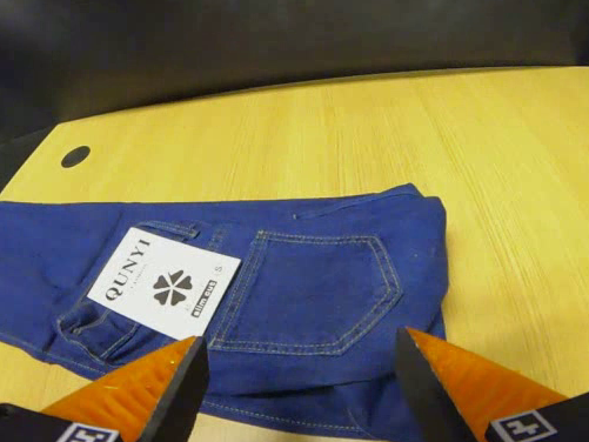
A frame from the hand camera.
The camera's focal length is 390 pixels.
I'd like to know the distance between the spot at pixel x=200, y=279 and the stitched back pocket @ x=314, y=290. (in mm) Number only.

95

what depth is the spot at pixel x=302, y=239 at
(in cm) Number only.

31

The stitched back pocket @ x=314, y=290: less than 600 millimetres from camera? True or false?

true

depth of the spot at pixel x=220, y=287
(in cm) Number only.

29

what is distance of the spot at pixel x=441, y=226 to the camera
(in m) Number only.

0.27

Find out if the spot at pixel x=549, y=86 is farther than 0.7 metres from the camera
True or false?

false

